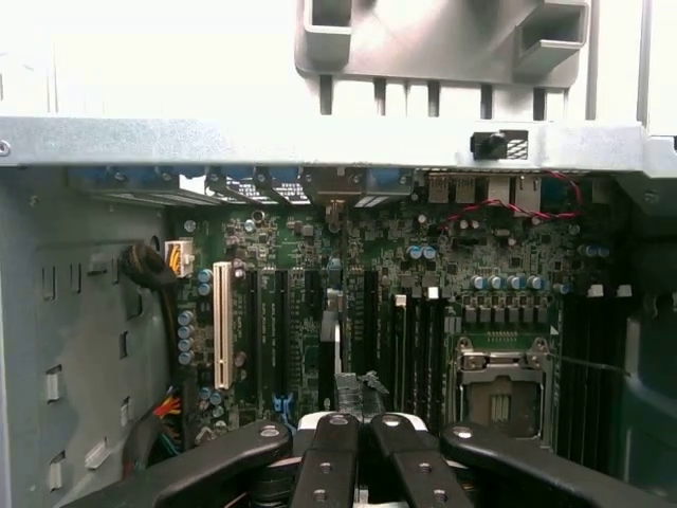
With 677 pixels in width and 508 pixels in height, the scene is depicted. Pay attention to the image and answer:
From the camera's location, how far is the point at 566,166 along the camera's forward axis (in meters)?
0.14

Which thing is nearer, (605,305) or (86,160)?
(86,160)

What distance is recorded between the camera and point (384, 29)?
29.7cm

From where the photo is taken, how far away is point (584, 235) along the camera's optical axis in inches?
11.59

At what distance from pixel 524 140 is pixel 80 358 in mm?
210

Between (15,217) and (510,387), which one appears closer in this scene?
(15,217)

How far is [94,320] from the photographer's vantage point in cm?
20.4

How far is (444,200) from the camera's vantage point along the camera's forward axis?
277 millimetres

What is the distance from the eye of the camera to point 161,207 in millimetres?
278

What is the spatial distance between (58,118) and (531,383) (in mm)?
314

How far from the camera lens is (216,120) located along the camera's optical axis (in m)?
0.14

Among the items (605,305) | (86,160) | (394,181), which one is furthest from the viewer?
(605,305)

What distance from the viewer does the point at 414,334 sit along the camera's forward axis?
0.29 m

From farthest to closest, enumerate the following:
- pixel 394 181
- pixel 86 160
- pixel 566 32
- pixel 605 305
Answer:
pixel 605 305
pixel 566 32
pixel 394 181
pixel 86 160

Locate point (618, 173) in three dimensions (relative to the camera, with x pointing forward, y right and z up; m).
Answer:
(0.149, 0.102, 0.031)

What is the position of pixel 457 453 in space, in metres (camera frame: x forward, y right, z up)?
(0.096, 0.028, -0.045)

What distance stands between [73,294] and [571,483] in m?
0.20

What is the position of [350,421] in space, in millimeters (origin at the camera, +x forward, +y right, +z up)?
(111, 3, -43)

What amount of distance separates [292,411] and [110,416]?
0.12 meters

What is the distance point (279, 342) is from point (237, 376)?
0.04m

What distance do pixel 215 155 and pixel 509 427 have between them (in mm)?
278

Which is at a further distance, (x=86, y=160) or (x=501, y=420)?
(x=501, y=420)

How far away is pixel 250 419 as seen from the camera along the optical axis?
0.974 feet
